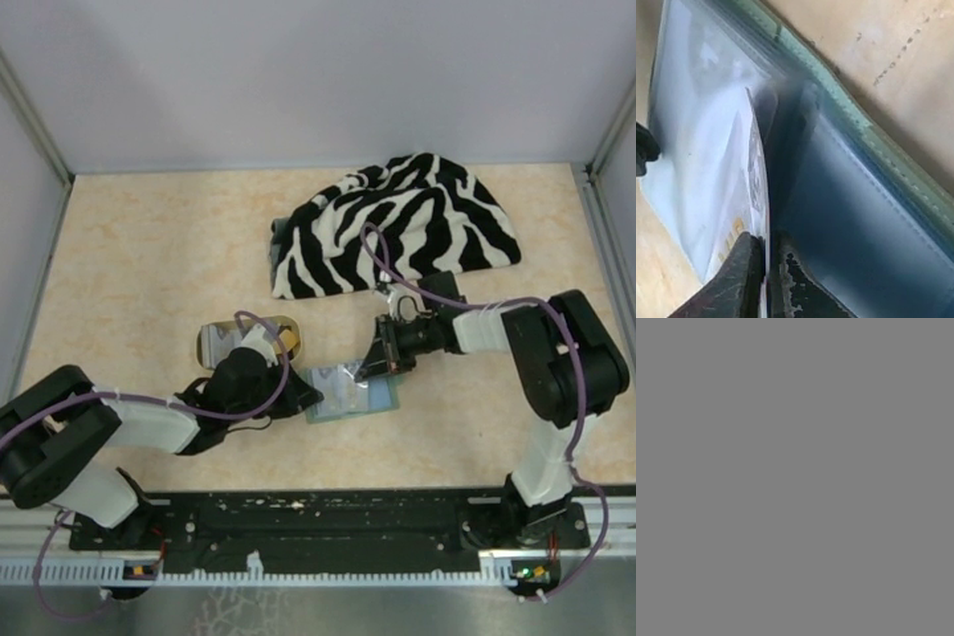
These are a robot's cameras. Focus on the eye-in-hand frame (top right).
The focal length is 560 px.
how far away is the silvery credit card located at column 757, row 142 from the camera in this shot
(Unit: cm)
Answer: The depth is 14.7 centimeters.
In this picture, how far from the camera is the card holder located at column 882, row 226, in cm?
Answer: I'd say 12.9 centimeters.
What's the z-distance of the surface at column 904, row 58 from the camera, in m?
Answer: About 0.123 meters.
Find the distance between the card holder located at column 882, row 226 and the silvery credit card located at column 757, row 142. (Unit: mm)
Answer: About 41 millimeters apart.
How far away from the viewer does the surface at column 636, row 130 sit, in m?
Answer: That's 0.191 meters.
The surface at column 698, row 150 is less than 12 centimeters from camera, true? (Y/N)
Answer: N
